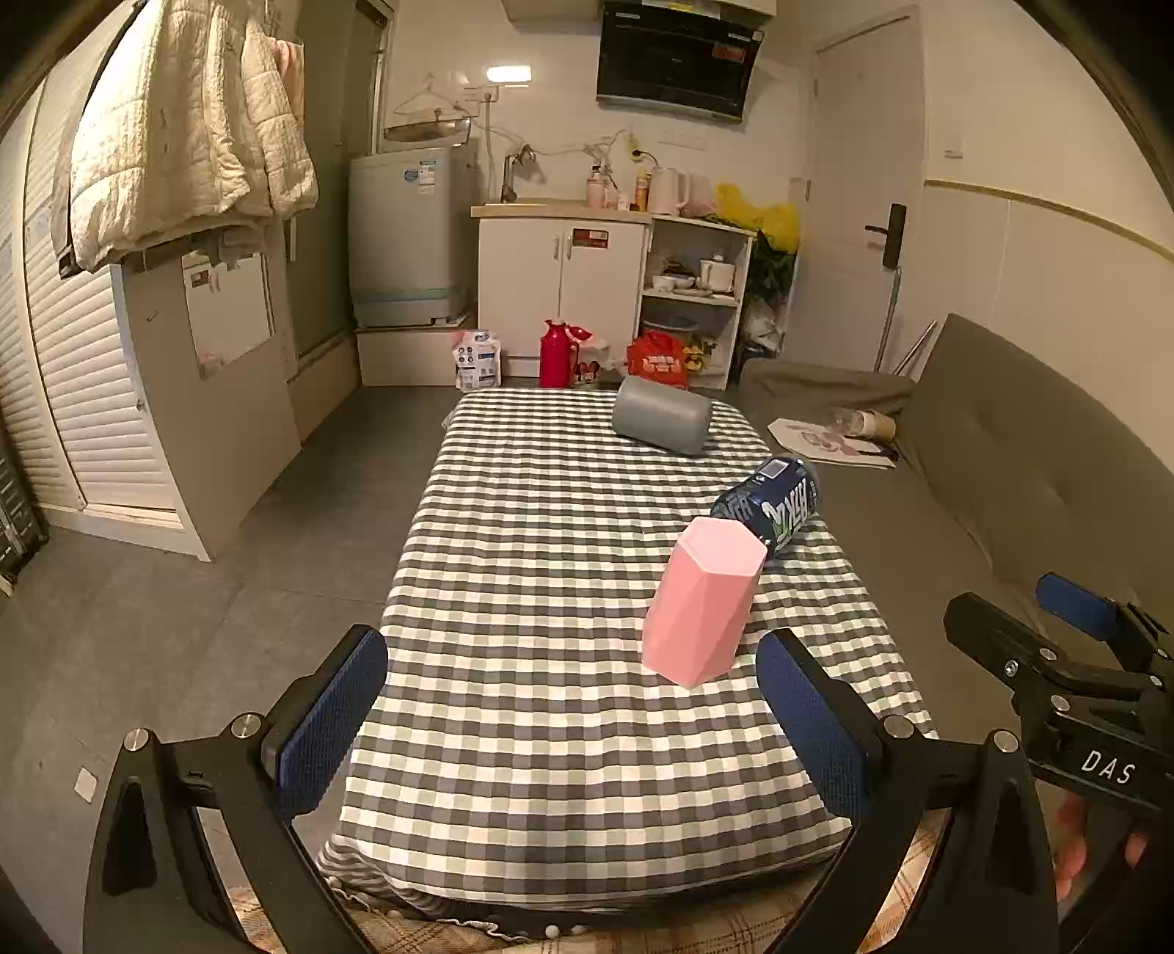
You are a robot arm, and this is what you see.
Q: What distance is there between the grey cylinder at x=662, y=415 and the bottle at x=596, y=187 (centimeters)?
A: 169.9 centimeters.
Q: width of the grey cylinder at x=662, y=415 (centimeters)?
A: 6.8 centimeters.
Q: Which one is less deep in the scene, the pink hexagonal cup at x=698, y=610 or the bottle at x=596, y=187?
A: The pink hexagonal cup.
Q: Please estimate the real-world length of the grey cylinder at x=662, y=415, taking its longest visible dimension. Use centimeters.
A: 10.7 centimeters.
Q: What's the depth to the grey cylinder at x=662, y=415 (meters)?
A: 0.483 meters.
